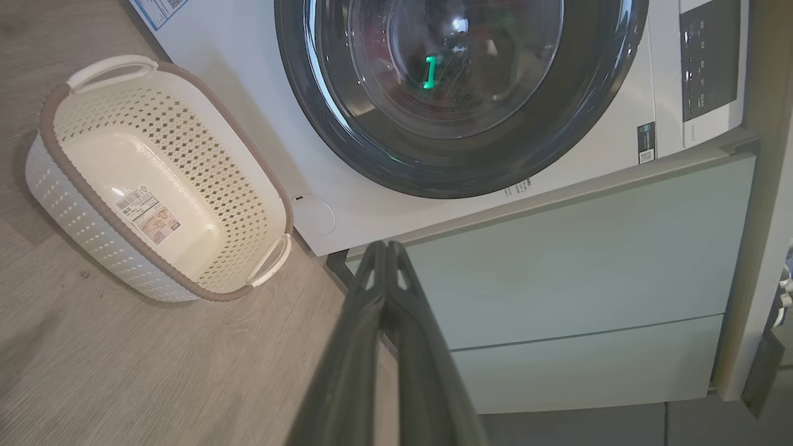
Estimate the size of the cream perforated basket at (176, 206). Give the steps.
Physical size ≈ 29.7 cm
Opposite edges: (67, 80), (249, 291)
Apparent size = sqrt((249 - 67)^2 + (291 - 80)^2) = 279 px
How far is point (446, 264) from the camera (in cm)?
67.8
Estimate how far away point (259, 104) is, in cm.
54.5
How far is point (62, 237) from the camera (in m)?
0.348
